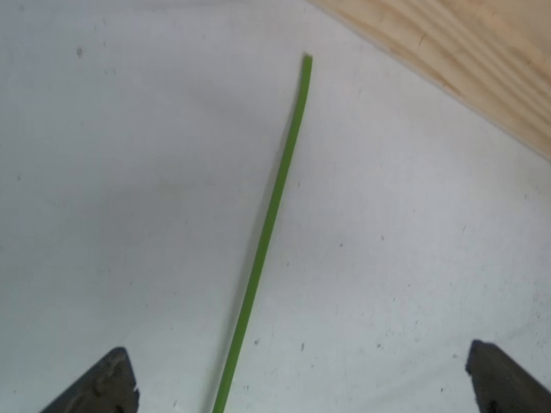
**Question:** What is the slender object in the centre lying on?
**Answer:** It is lying on a whitish surface speckled with small dark marks.

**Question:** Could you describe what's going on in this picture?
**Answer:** A long, thin green strip or stalk lies across a pale surface dotted with small dark specks. A piece of light wood with visible grain fills the top right corner. Two dark gripper tips poke in at the bottom left and bottom right.

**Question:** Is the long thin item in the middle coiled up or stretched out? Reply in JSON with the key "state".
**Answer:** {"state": "stretched out"}

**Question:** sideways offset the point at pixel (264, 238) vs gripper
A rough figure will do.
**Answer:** left by 13 mm

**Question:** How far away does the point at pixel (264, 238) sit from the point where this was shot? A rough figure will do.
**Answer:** 168 mm

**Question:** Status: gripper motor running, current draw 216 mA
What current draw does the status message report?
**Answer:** 216 mA

